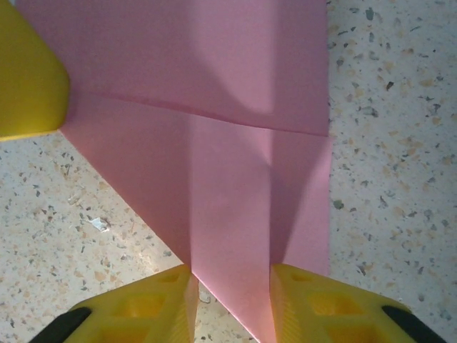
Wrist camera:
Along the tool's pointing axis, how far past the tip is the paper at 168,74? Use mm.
32 mm or so.
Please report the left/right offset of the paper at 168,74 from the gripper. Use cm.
From here, 2.2 cm left.
